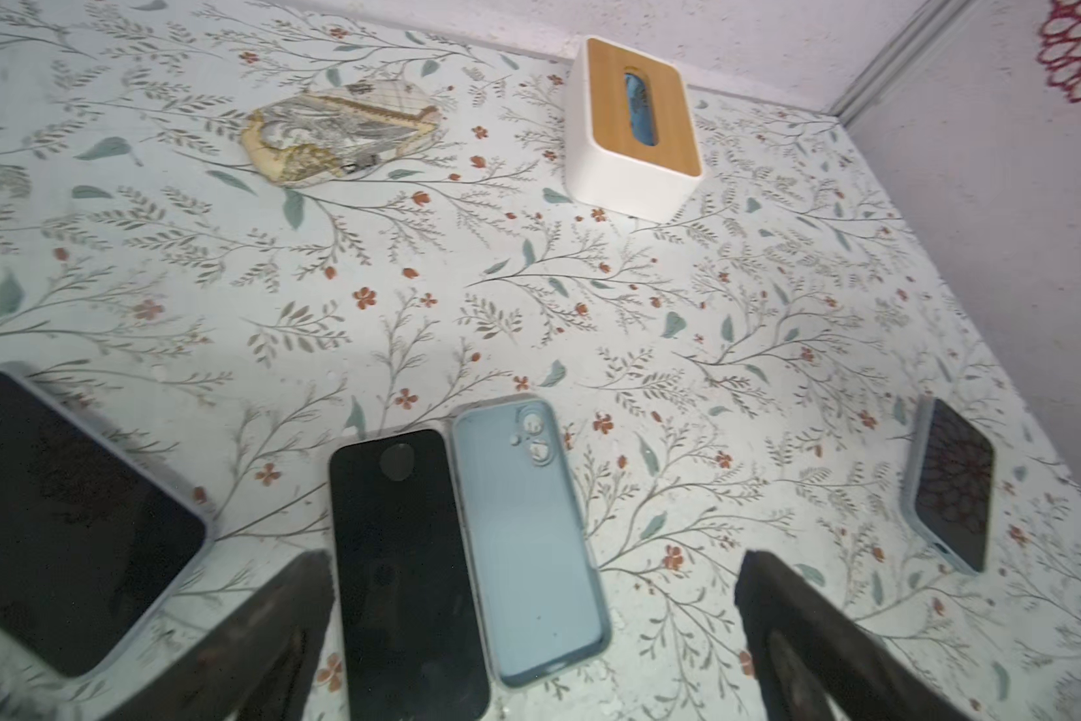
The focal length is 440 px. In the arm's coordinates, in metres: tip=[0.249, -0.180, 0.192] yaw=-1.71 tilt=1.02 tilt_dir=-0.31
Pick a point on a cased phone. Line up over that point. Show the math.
Cased phone: pixel (60, 521)
Spot straight below the gripper: (440, 593)
Gap right in the image ~ -0.184 m
Gap up in the image ~ 0.028 m
Image right, in the arm's axes = (cos(yaw), sin(yaw)) = (cos(-1.71), sin(-1.71)) = (-0.139, -0.990)
Image up, in the arm's axes = (-sin(yaw), cos(yaw)) = (0.990, -0.139)
Move = gap right * image right + gap up * image up = -0.184 * (-0.139, -0.990) + 0.028 * (0.990, -0.139) = (0.053, 0.178) m
Target = tip + move = (0.249, -0.180) + (0.053, 0.178) = (0.302, -0.002) m
Distance to move = sqrt(0.053**2 + 0.178**2) = 0.186 m
Already lined up (within 0.02 m)? 0.186 >= 0.02, so no
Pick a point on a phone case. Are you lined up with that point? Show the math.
Phone case: pixel (523, 480)
Spot straight below the gripper: (440, 593)
Gap right in the image ~ 0.048 m
Gap up in the image ~ 0.060 m
Image right, in the arm's axes = (cos(yaw), sin(yaw)) = (cos(-1.71), sin(-1.71)) = (-0.139, -0.990)
Image up, in the arm's axes = (-sin(yaw), cos(yaw)) = (0.990, -0.139)
Move = gap right * image right + gap up * image up = 0.048 * (-0.139, -0.990) + 0.060 * (0.990, -0.139) = (0.053, -0.056) m
Target = tip + move = (0.249, -0.180) + (0.053, -0.056) = (0.302, -0.236) m
Distance to move = sqrt(0.053**2 + (-0.056)**2) = 0.077 m
Lined up (within 0.02 m)? 0.077 >= 0.02, so no
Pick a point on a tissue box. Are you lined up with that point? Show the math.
Tissue box: pixel (632, 134)
Spot straight below the gripper: (440, 593)
Gap right in the image ~ 0.137 m
Gap up in the image ~ 0.349 m
Image right, in the arm's axes = (cos(yaw), sin(yaw)) = (cos(-1.71), sin(-1.71)) = (-0.139, -0.990)
Image up, in the arm's axes = (-sin(yaw), cos(yaw)) = (0.990, -0.139)
Move = gap right * image right + gap up * image up = 0.137 * (-0.139, -0.990) + 0.349 * (0.990, -0.139) = (0.326, -0.184) m
Target = tip + move = (0.249, -0.180) + (0.326, -0.184) = (0.575, -0.364) m
Distance to move = sqrt(0.326**2 + (-0.184)**2) = 0.374 m
Lined up (within 0.02 m)? 0.374 >= 0.02, so no
